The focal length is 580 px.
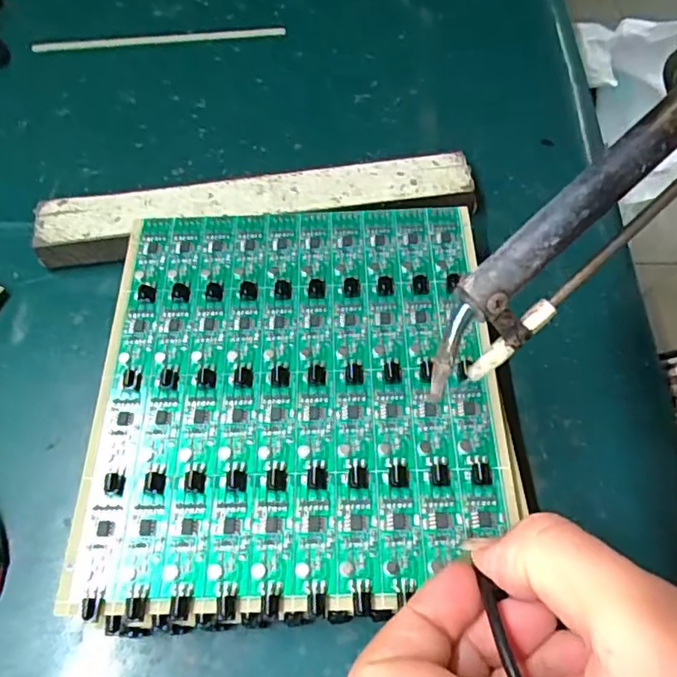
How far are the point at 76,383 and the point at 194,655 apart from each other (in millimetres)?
115

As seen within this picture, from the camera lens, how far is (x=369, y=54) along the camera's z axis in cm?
33.5

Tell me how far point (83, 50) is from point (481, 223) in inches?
10.14

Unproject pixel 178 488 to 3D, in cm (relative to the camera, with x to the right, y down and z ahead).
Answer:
(-5.3, 4.9, 19.0)

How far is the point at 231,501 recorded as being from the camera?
18.8cm

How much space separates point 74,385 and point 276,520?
0.11 meters

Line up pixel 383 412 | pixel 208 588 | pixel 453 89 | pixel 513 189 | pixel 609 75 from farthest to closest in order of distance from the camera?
1. pixel 609 75
2. pixel 453 89
3. pixel 513 189
4. pixel 383 412
5. pixel 208 588

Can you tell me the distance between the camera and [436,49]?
332mm

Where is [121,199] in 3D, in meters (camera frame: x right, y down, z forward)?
(-0.099, -0.063, 0.263)

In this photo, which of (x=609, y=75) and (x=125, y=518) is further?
(x=609, y=75)

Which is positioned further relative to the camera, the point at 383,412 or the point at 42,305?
the point at 42,305

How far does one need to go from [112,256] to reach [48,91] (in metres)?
0.14

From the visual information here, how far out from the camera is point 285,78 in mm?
328

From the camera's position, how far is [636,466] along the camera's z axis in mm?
215

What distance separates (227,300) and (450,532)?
0.388ft

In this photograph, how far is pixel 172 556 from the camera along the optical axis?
180 mm

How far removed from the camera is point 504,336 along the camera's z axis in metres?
0.17

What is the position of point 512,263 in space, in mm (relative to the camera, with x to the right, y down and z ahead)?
(47, -20, 155)

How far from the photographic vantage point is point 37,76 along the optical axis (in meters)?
0.34

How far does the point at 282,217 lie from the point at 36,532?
153 millimetres

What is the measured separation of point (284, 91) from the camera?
0.32m

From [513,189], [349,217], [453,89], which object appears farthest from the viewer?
[453,89]

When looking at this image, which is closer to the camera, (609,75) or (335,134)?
(335,134)
